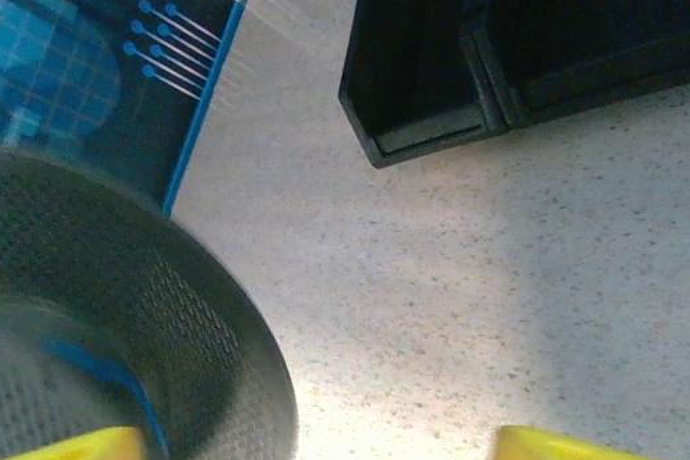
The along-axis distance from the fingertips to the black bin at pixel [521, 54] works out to 0.292 m.
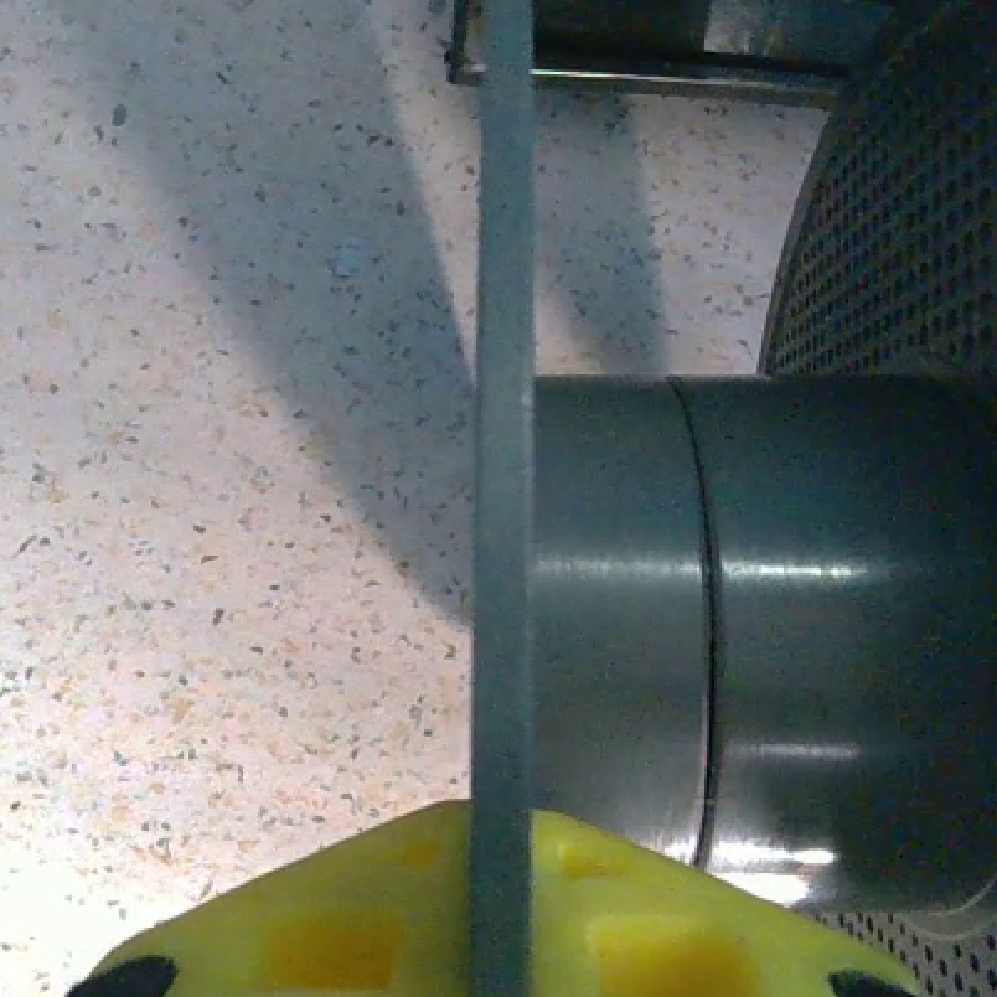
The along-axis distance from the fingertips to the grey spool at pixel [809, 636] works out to 0.035 m.
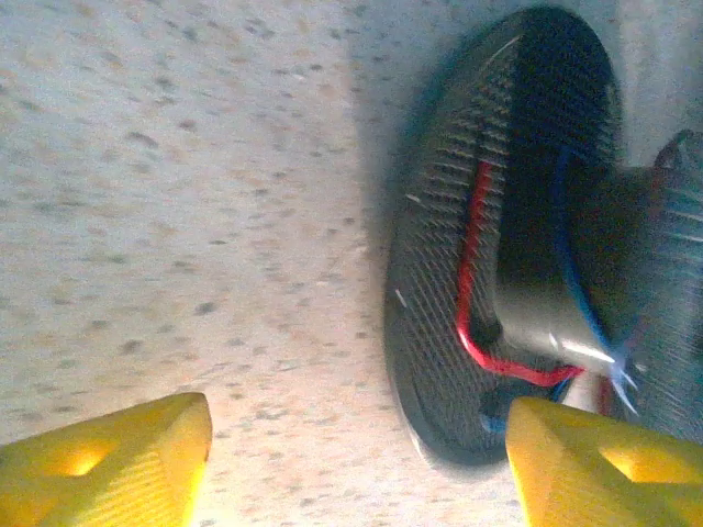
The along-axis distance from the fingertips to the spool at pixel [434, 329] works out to 0.056 m.
